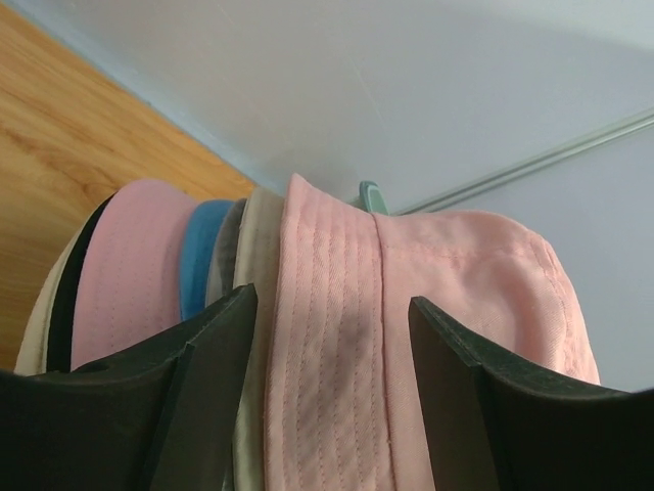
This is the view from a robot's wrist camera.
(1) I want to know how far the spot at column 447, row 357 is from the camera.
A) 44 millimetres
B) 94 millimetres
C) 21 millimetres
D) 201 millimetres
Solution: B)
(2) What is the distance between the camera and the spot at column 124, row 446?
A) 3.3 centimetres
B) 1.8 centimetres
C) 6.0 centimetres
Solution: C)
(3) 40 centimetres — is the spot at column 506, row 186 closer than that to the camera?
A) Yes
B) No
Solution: B)
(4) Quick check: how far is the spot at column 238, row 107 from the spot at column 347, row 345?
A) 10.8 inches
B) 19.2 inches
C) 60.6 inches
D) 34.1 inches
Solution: B)
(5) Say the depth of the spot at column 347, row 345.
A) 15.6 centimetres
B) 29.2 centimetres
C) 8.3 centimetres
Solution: A)
